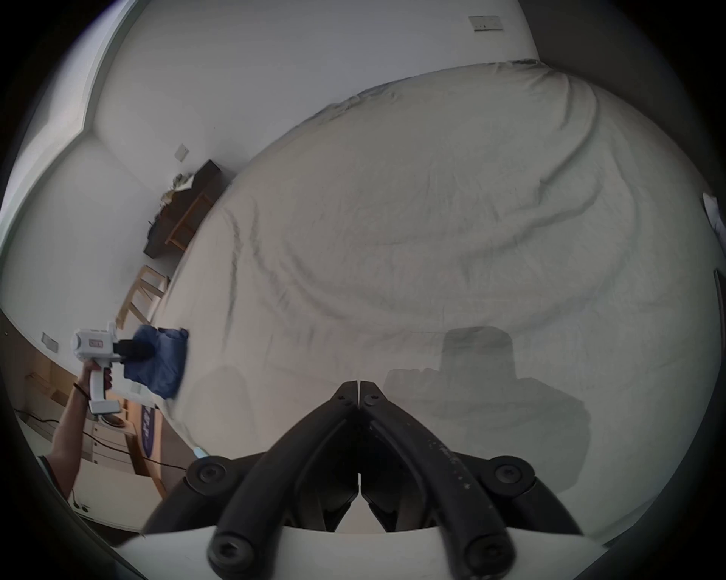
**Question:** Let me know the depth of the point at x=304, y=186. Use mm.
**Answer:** 413

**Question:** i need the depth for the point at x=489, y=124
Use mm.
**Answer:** 260

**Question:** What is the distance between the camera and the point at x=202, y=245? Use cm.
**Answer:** 65.7

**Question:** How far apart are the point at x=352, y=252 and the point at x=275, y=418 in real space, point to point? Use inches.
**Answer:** 8.0

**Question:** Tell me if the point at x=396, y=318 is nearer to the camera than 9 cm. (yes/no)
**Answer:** No.

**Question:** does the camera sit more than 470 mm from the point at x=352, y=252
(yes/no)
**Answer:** No.

